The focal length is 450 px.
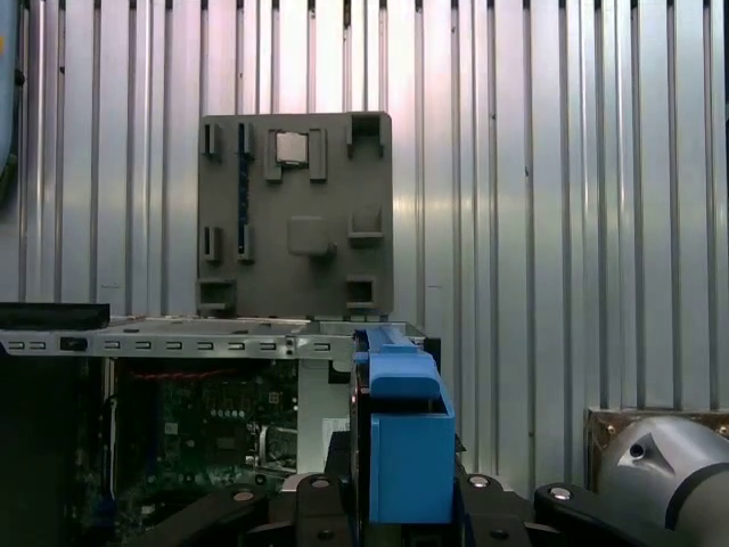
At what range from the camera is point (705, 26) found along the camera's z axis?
50.1 cm

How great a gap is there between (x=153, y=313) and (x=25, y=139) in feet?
0.796

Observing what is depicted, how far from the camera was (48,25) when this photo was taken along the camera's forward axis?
503 millimetres

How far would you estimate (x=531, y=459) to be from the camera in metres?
0.486

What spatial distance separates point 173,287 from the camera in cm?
49.3

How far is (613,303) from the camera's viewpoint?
0.490 meters

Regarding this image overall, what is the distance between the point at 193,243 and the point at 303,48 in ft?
0.815

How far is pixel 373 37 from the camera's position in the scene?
19.67 inches

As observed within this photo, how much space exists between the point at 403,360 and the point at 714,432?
49.2 cm

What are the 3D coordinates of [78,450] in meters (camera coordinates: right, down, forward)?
(-0.298, 0.180, 0.468)

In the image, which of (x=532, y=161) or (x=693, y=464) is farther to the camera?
(x=532, y=161)

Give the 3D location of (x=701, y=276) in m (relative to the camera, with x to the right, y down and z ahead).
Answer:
(0.373, -0.003, 0.491)

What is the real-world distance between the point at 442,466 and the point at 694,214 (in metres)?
0.530

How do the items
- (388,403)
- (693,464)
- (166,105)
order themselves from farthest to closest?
(166,105)
(693,464)
(388,403)

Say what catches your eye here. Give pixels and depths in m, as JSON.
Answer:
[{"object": "disk", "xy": [404, 433], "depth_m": 0.110}]

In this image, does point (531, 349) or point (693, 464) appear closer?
point (693, 464)

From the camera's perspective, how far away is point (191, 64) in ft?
1.643

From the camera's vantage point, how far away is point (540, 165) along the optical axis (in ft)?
1.621
